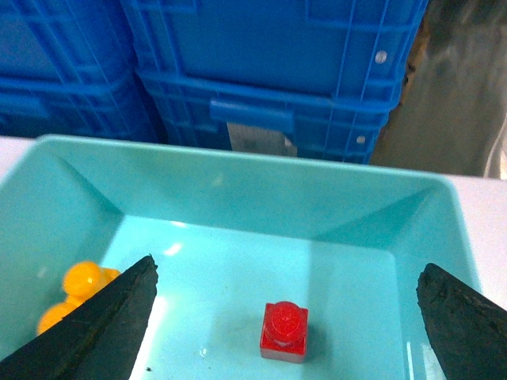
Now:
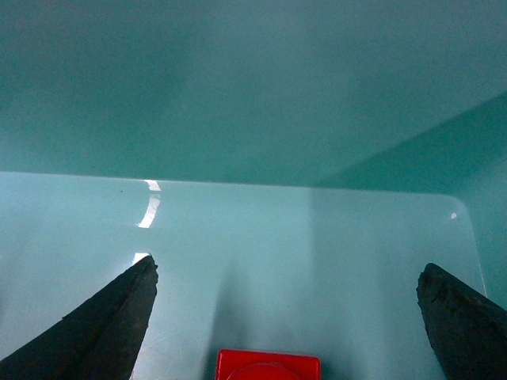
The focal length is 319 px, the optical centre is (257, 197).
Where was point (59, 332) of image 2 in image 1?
on the gripper
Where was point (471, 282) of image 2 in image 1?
[391, 293]
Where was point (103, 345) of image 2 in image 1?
on the gripper
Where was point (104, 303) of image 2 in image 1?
on the gripper
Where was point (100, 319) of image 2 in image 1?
on the gripper
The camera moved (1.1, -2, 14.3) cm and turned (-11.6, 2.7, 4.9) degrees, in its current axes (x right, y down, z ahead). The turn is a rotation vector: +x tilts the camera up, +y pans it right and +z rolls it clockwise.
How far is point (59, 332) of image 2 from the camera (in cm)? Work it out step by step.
Same point in image 1: it moves with the camera, so can't triangulate
Depth by eye ~ 6.8 cm
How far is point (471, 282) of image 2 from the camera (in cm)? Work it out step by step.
Same point in image 1: (391, 293)
Lens distortion: small
Without the rotation = (391, 293) rotated by (11.6, -2.7, -4.9) degrees = (374, 214)
Parallax in x = 374 - 471 = -97 px
Pixels from centre = 374 - 257 = 117 px
Depth = (focal length * move right - pixels from centre * move ahead) / parallax = (319 * 1.1 - 117 * 14.3) / (-97) = (350.9 - 1673.1) / (-97) = -1322.2 / (-97) = 13.6 cm
